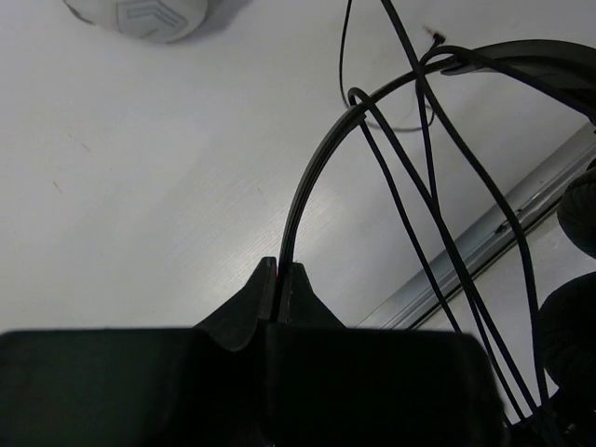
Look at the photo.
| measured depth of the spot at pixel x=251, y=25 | 406 mm |
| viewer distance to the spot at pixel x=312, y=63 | 398 mm |
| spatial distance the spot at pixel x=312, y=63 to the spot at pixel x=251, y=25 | 82 mm |
